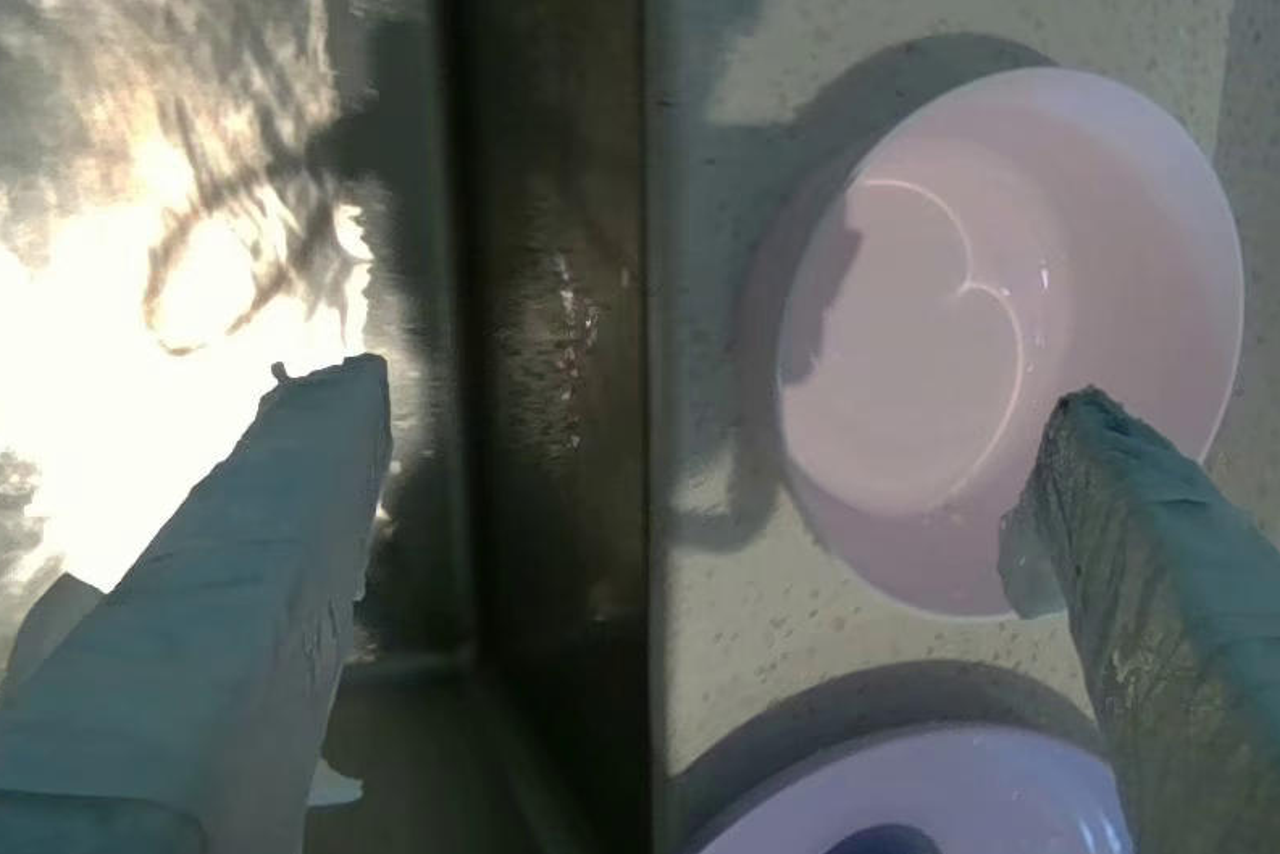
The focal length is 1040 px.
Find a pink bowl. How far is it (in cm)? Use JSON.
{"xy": [1009, 273], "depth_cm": 27.4}
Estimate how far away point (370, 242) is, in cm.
43.5
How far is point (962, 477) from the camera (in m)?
0.280
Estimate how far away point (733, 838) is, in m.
0.264
